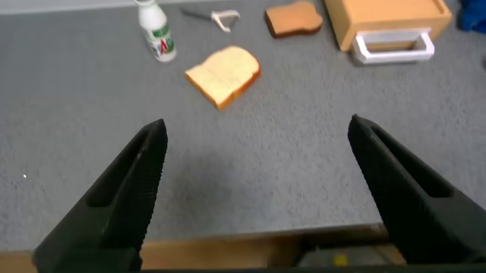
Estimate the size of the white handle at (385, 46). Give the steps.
True size ≈ 15.2 cm
Opposite edges: (354, 48), (433, 44)
Size in pixels = √((433 − 354)² + (48 − 44)²) = 79 px
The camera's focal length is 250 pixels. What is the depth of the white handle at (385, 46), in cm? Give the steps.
Depth = focal length × true size / size in pixels = 250 × 15.2 / 79 = 48.1 cm
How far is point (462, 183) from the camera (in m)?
0.409
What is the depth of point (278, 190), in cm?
41.1
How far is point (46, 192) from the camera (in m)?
0.417
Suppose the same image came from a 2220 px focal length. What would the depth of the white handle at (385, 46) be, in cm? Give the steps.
Depth = focal length × true size / size in pixels = 2220 × 15.2 / 79 = 427.1 cm
